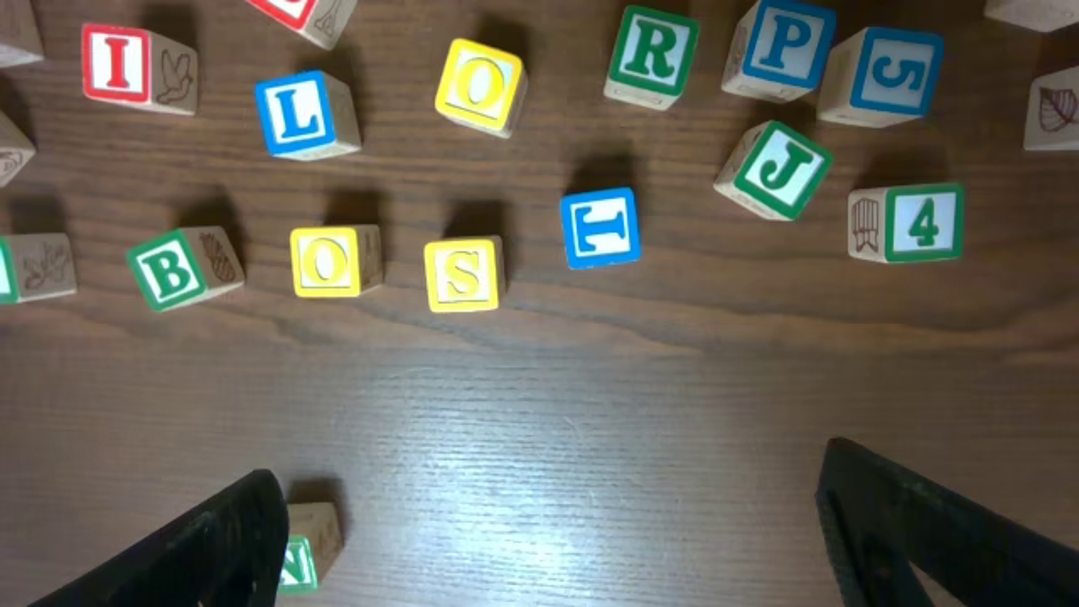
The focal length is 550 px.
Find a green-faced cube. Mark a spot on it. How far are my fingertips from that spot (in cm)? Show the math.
Where the fingertips would meet: pixel (532, 501), depth ≈ 9.5 cm
Green-faced cube: pixel (904, 230), depth ≈ 21.7 cm
Forward = object depth − fingertip depth = 21.7 − 9.5 = 12.2 cm
Right of the fingertips ≈ 14.9 cm
Down from the fingertips ≈ -6.3 cm
Distance = √(forward² + right² + down²) = √(12.2² + 14.9² + (-6.3)²) = 20.3 cm
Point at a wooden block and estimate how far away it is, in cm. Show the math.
Position in the image: (186, 263)
Opposite edges: (170, 231), (200, 301)
Span in the image = √((200 − 170)² + (301 − 231)²) = 76 px
Physical span ≈ 3.3 cm
Distance = focal length × physical span / span in the image = 550 × 3.3 / 76 = 23.9 cm
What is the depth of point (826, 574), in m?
0.277
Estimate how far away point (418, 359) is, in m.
0.272
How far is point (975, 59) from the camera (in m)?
0.233
